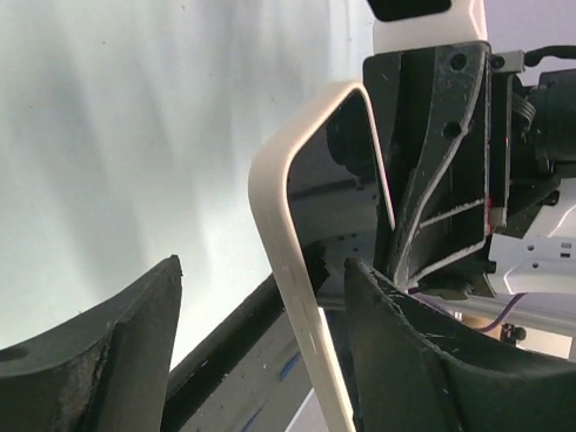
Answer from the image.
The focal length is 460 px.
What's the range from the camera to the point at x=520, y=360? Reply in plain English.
Relative to the camera, the point at x=520, y=360 sits at a depth of 6.8 centimeters.
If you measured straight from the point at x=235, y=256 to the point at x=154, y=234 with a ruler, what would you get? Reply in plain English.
Straight-line distance, the point at x=235, y=256 to the point at x=154, y=234: 8.6 centimeters.
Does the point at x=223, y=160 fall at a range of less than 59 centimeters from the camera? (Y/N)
Y.
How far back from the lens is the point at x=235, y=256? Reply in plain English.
In camera coordinates, the point at x=235, y=256 has a depth of 32.4 centimeters.
